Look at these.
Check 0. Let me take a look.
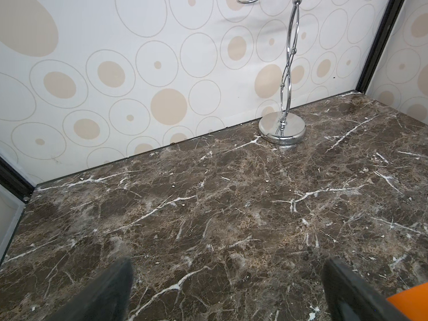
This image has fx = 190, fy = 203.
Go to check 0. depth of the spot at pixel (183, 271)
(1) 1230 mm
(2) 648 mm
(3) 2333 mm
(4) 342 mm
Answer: (4) 342 mm
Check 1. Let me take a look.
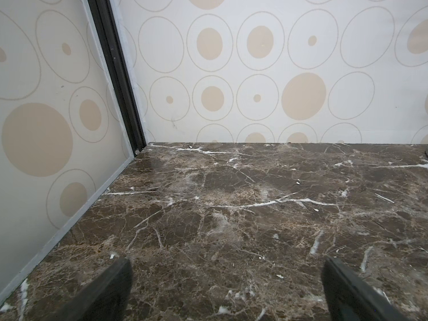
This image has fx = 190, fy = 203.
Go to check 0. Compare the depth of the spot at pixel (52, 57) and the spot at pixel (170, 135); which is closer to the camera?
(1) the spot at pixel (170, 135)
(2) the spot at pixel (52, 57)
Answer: (2) the spot at pixel (52, 57)
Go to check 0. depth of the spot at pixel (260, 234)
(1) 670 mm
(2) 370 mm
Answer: (2) 370 mm
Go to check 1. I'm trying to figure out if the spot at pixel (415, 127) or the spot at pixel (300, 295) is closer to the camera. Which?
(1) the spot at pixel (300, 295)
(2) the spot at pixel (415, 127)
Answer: (1) the spot at pixel (300, 295)
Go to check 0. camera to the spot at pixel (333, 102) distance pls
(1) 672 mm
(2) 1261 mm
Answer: (1) 672 mm
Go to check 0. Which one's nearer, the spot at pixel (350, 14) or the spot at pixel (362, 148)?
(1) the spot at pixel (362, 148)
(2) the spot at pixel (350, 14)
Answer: (1) the spot at pixel (362, 148)
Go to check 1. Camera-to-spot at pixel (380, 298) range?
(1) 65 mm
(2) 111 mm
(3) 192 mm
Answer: (1) 65 mm
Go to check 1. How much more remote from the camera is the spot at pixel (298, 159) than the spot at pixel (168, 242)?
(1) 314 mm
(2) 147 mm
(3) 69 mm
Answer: (2) 147 mm
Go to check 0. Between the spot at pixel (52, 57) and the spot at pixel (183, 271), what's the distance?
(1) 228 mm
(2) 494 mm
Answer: (2) 494 mm
